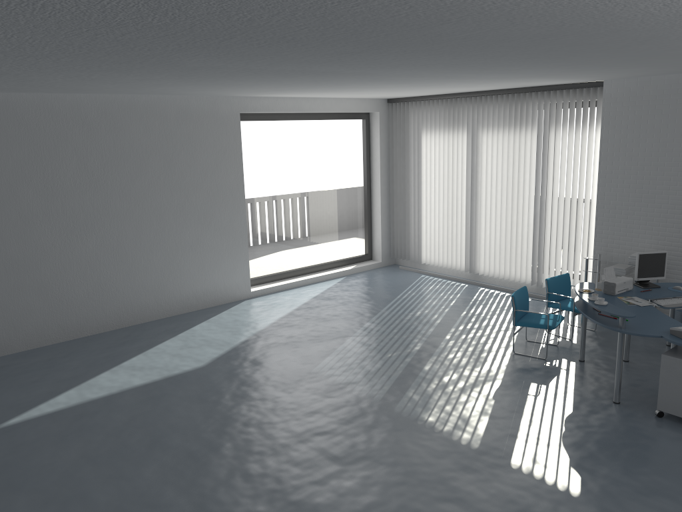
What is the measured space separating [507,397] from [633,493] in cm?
167

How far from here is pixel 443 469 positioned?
4678 millimetres

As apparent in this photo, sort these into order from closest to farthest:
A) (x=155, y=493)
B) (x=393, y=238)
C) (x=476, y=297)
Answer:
(x=155, y=493) → (x=476, y=297) → (x=393, y=238)

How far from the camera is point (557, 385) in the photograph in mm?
6106

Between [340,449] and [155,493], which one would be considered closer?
[155,493]

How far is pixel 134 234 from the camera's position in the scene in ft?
27.2

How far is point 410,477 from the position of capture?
15.0ft

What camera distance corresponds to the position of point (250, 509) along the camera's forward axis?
4250 mm

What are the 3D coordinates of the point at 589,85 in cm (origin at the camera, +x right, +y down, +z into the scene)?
(342, -235, 815)

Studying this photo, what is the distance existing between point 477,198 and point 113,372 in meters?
6.25

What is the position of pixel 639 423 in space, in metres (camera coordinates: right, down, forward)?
(2.68, 1.50, 5.30)

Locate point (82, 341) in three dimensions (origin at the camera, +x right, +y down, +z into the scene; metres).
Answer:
(-3.45, 1.13, 7.88)

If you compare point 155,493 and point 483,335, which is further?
point 483,335

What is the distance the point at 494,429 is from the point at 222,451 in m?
2.40

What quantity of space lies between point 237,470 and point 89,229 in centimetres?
454

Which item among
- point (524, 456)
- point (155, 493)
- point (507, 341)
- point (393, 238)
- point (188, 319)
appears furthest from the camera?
point (393, 238)

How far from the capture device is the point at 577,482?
445cm

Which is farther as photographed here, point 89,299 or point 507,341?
point 89,299

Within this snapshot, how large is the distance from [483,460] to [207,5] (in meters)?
3.92

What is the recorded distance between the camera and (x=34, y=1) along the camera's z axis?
2.45 m

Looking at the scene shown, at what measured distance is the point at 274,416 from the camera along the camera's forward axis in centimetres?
563

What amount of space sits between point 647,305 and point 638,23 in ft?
11.9

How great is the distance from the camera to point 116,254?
818 centimetres
